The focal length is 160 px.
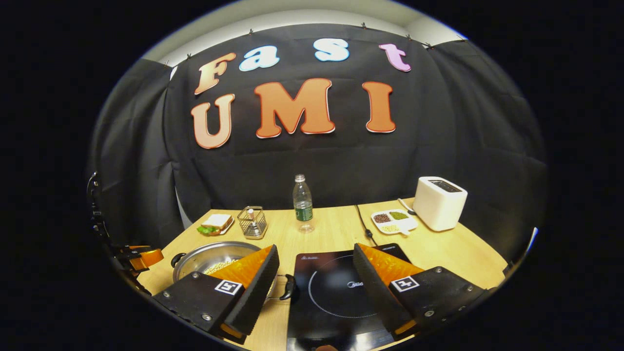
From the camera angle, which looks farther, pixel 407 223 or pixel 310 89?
pixel 310 89

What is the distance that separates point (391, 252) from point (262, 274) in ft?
1.152

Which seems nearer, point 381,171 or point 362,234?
point 362,234

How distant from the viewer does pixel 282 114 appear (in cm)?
64.4

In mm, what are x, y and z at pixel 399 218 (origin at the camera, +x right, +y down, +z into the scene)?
(329, 168, 512)

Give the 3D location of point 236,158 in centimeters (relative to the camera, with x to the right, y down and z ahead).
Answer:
(-36.8, -11.4, 68.3)

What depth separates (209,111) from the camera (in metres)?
0.583

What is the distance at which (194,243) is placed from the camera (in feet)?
1.398

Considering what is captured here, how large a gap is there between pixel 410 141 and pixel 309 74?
0.638m

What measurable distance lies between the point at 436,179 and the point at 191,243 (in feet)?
3.281

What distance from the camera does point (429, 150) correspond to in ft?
2.251

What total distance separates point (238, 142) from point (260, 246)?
527 mm

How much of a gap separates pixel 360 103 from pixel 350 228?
625 mm

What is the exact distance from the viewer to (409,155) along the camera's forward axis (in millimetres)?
703

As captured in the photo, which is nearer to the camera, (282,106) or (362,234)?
(362,234)

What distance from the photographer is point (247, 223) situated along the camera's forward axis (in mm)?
496

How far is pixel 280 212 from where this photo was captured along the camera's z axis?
2.364 ft

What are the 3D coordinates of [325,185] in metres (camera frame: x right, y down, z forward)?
(0.060, 0.038, 0.755)

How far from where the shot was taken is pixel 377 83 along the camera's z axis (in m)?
0.594

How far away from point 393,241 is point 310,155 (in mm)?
531

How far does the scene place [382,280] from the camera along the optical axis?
0.074 m
